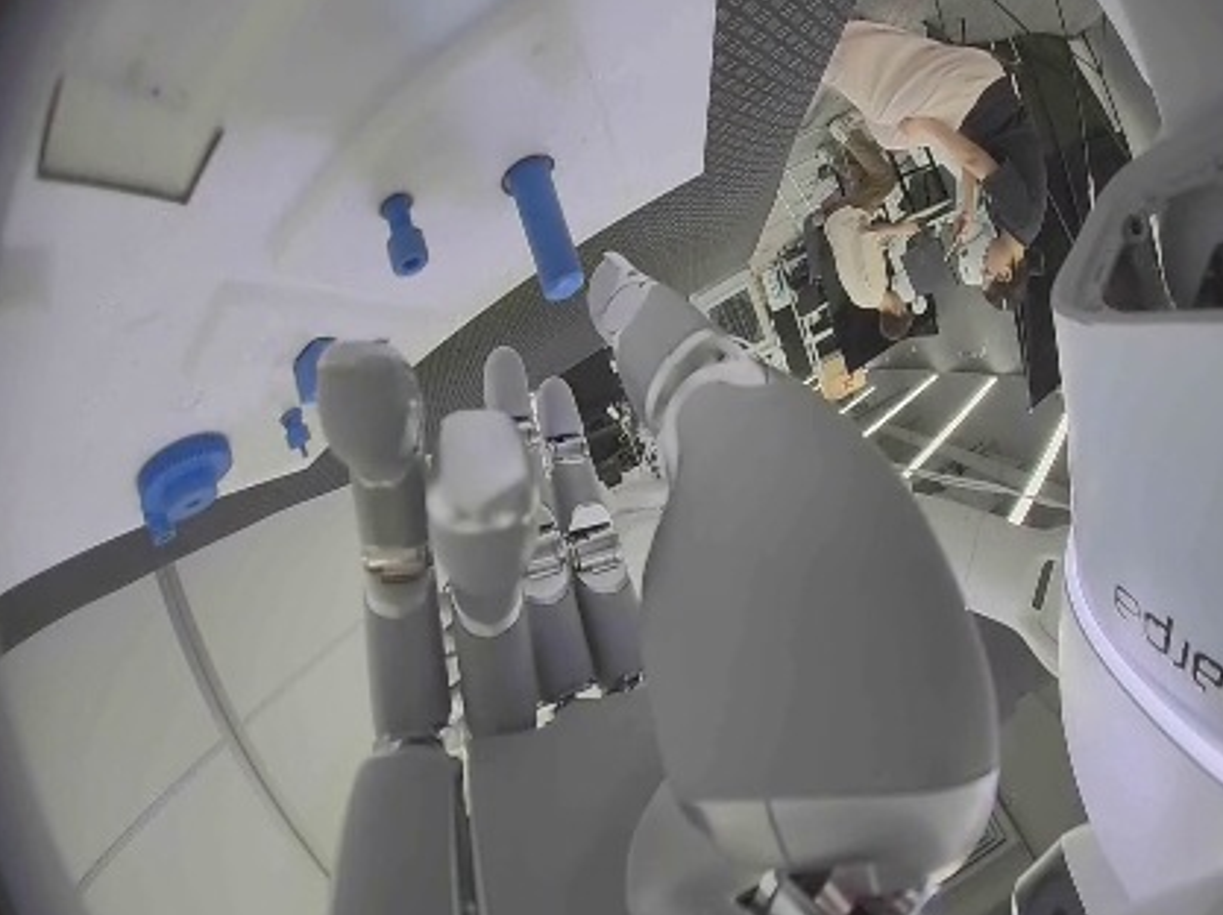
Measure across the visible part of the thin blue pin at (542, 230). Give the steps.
Real span ~ 4.6 cm
Edge pixels: (523, 158), (561, 297)
Apparent span = sqrt((561 - 523)**2 + (297 - 158)**2) = 144 px
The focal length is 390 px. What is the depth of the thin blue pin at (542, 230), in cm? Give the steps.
Depth = focal length * real span / apparent span = 390 * 4.6 / 144 = 12.5 cm
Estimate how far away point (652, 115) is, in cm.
14.6
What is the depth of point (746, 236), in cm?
42.9
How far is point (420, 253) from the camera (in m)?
0.104
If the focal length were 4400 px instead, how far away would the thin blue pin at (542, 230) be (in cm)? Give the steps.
Depth = focal length * real span / apparent span = 4400 * 4.6 / 144 = 140.6 cm
